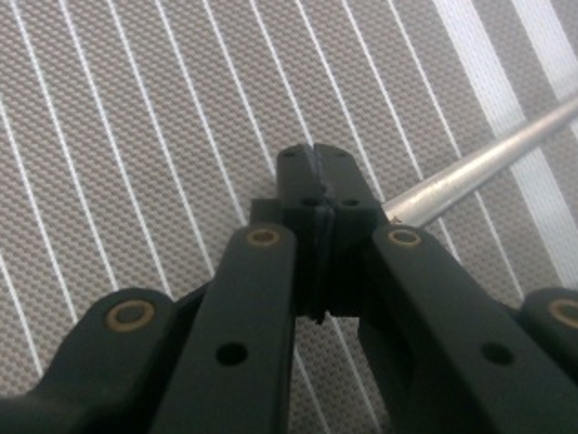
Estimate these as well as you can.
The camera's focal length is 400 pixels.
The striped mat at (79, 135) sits 4 inches from the camera.
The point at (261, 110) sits 4 inches from the camera.
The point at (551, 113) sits 4 inches from the camera.
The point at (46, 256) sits 4 inches from the camera.
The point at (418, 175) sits 4 inches from the camera.
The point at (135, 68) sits 4 inches from the camera.
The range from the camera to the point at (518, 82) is 4 inches.
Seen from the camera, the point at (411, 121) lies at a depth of 4 inches.
